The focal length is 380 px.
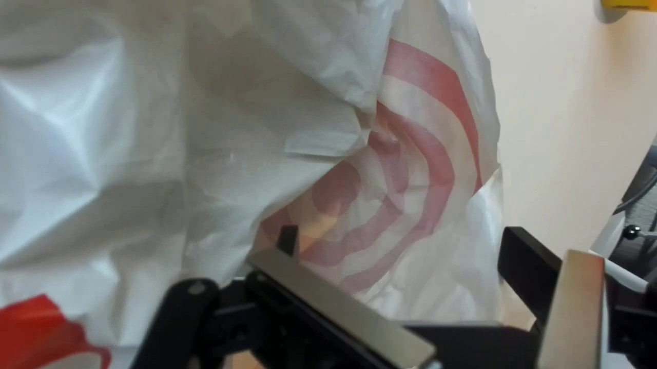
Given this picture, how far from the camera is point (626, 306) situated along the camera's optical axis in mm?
94

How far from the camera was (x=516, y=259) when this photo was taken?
150mm

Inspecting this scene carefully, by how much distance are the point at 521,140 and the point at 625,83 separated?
0.397 feet

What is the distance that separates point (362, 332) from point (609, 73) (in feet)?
1.234

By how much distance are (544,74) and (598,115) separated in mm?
92

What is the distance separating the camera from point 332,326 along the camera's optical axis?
0.271 ft

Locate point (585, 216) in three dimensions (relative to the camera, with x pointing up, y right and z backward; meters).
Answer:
(-0.033, 0.282, -0.416)

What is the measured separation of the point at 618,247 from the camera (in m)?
1.927

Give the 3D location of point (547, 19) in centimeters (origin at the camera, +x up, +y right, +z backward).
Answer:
(12.8, 16.6, -28.9)

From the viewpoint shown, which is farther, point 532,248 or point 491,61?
point 491,61

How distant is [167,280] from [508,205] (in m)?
0.308

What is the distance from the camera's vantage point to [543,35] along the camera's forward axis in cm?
29.4

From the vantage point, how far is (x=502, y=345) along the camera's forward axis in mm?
87

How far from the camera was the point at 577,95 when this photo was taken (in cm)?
33.3

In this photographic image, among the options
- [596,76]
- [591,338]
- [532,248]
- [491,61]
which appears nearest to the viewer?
[591,338]

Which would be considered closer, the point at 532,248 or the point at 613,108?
the point at 532,248

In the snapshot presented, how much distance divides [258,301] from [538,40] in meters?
0.300

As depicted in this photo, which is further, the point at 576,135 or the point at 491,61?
the point at 576,135

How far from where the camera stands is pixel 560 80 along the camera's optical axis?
1.045 ft

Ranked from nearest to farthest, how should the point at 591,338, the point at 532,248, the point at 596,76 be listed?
the point at 591,338 < the point at 532,248 < the point at 596,76

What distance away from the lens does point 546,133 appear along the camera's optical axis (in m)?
0.338

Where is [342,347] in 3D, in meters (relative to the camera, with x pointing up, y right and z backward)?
(-0.034, 0.003, -0.079)

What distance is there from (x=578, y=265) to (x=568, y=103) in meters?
0.274
